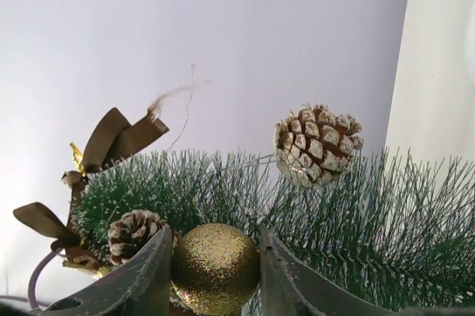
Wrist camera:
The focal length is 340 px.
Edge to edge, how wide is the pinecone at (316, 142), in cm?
Approximately 3.8 centimetres.
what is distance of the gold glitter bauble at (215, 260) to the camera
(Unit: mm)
Its depth is about 127 millimetres.
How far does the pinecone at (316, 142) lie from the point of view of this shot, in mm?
It's roughly 162 millimetres from the lens.
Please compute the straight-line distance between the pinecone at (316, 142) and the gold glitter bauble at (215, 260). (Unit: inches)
3.0 inches
